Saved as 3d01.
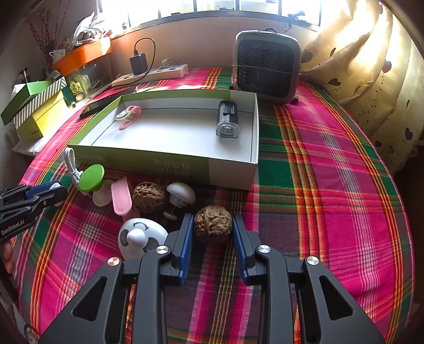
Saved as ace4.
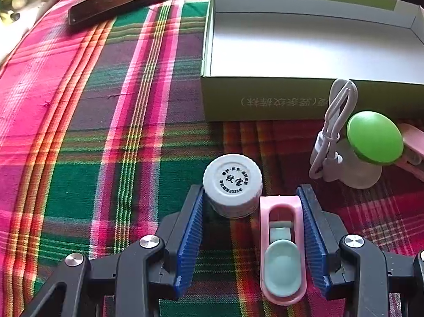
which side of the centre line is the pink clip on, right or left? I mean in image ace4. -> Right
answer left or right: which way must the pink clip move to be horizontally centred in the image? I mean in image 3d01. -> Right
